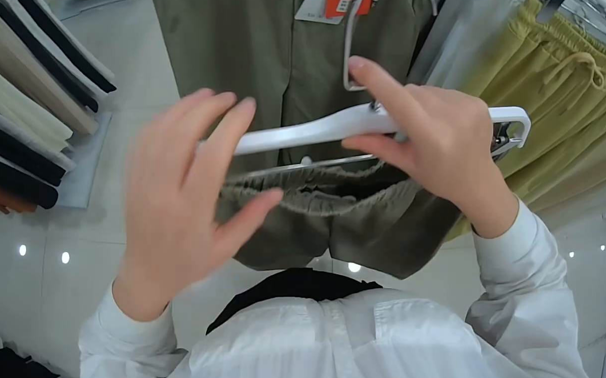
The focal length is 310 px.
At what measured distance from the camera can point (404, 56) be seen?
1.387 ft

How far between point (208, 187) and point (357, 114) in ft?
0.351

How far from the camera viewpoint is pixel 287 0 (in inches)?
12.60

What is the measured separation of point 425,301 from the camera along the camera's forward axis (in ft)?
0.854

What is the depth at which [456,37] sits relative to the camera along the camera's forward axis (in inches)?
14.01

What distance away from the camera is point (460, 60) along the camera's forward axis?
36.3 centimetres

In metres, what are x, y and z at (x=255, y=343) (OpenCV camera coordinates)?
(-0.036, 0.123, 0.221)

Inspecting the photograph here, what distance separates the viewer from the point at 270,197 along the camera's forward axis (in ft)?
0.638

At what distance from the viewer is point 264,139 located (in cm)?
20.5

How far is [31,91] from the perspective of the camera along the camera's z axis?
38.42 inches

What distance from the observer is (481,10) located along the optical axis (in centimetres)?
28.8

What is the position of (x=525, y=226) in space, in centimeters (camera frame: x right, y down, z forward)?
(21.6, 3.5, 23.8)

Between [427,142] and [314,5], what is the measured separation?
0.820ft

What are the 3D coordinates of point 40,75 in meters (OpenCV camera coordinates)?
(-1.181, -0.531, 0.941)
